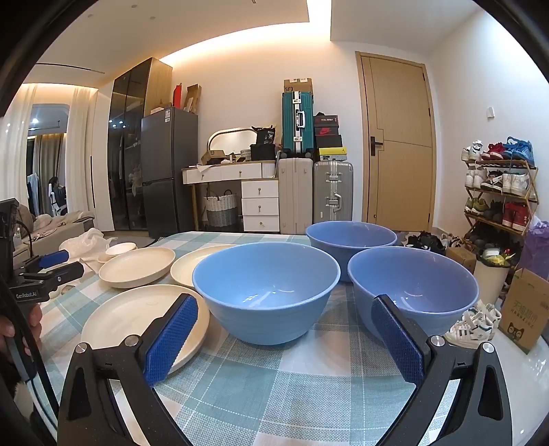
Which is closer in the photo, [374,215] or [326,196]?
[326,196]

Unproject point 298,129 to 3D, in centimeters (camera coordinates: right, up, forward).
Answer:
(12.2, 94.7, 167.7)

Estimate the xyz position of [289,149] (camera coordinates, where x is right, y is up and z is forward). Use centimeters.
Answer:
(4.4, 78.1, 175.3)

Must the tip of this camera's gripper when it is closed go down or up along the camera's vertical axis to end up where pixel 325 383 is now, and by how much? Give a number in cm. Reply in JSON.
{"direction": "down", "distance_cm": 10.9}

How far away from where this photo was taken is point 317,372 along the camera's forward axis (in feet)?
0.606

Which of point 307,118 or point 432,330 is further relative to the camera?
point 307,118

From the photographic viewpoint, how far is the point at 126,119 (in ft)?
5.807

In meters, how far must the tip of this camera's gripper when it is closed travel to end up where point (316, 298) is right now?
0.052

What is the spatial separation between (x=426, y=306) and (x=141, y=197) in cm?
273.3

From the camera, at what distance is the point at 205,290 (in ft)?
0.706

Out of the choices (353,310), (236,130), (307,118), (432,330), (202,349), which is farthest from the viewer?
(236,130)

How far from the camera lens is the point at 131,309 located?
24.9cm

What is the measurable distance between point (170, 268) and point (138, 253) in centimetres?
16.5

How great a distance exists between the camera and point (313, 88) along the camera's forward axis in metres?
1.870

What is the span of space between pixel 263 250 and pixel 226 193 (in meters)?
2.172

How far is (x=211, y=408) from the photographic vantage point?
0.135 metres

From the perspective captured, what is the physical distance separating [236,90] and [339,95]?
3.841ft

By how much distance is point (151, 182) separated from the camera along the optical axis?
1913 millimetres

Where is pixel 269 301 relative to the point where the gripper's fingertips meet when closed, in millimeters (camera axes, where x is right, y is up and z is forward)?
(-22, -53, 154)

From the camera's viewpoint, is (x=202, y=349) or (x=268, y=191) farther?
(x=268, y=191)

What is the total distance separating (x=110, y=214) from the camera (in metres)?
2.159

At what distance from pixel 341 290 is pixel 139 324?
0.324 m

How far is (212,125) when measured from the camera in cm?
212.7

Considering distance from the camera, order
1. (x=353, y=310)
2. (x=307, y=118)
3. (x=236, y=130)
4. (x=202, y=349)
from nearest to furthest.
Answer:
(x=202, y=349) → (x=353, y=310) → (x=307, y=118) → (x=236, y=130)

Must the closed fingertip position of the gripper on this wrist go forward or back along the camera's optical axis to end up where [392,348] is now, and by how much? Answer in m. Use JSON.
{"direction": "back", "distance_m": 0.054}

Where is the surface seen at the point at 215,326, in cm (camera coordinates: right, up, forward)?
(-9.2, -11.8, 24.9)

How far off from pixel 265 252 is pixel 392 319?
0.792 ft
